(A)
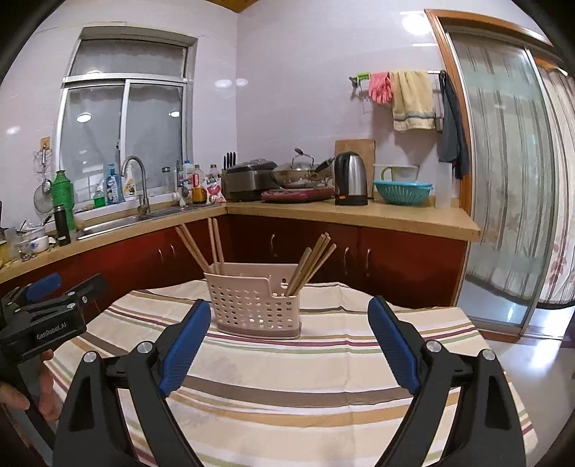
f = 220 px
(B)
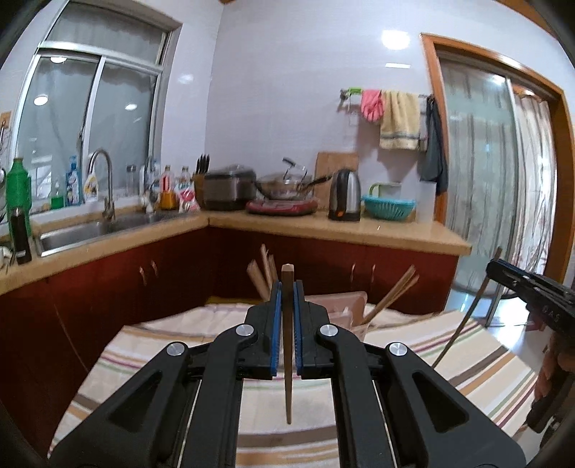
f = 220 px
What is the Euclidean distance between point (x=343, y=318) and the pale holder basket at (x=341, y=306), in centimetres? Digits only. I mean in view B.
6.7
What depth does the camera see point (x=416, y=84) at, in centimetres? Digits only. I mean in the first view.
76.9
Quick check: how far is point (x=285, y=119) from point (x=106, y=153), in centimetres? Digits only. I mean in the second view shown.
112.1
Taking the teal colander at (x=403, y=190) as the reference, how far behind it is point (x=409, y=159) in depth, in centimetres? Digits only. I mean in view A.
16.9
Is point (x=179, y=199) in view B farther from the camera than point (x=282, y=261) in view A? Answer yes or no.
yes
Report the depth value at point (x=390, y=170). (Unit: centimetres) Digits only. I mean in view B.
117.0
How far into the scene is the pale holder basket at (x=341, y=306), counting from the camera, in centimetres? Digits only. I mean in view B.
41.6
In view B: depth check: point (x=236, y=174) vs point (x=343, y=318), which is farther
point (x=236, y=174)
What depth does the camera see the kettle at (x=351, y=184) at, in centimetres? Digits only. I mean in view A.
86.1
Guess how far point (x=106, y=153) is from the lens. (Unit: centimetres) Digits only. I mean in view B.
76.1
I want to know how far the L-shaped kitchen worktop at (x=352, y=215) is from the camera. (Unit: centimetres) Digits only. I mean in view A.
71.9
